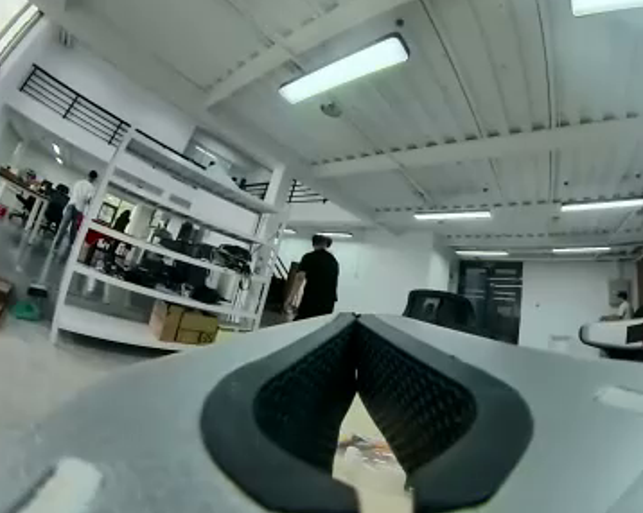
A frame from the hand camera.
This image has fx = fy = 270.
> Depth of the spot at pixel <487, 273> from the viewer (metres)? A rough figure will do. Just the number.
5.7
> Estimate the distance from the camera to the spot at pixel <527, 266>. Report lengths in metres. A rough figure will do. Just the number.
5.2
> How much distance separates the camera from the spot at pixel <442, 79> (metres)? A rough figure will do. Just the number.
1.7
